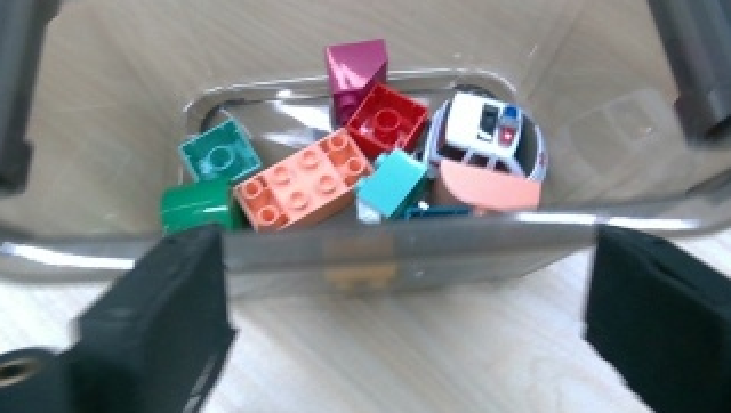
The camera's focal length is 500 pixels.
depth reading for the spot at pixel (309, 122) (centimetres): 28.3
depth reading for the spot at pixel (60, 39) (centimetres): 19.2
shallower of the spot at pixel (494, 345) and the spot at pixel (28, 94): spot at pixel (28, 94)
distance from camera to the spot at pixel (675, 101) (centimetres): 17.0
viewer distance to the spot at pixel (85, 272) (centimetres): 12.3
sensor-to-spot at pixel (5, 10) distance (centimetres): 16.3
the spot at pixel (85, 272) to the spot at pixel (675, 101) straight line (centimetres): 18.9
